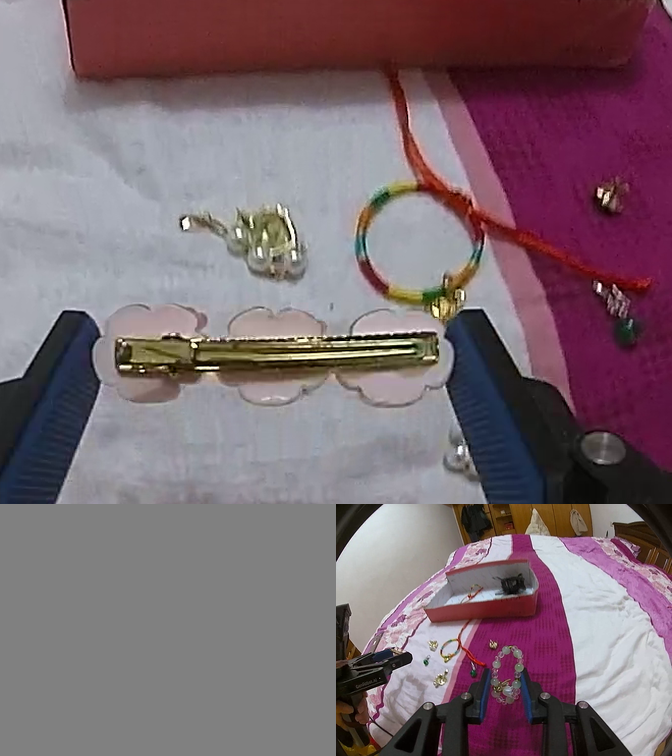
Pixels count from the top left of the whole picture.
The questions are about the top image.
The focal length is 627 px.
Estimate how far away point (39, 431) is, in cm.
8.2
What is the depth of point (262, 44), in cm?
23.3
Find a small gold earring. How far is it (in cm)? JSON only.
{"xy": [610, 195], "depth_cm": 21.8}
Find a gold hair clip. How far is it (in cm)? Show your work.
Location: (277, 352)
Edge pixels: (114, 356), (439, 350)
Apparent span = sqrt((439 - 114)^2 + (356 - 350)^2) = 325 px
Physical span: about 6.0 cm
Distance = focal length * physical span / apparent span = 627 * 6.0 / 325 = 11.6 cm
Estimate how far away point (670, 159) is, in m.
0.239
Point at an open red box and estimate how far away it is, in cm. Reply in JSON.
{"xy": [358, 20], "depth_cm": 23.0}
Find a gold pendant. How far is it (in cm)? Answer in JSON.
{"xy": [267, 239], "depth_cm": 19.7}
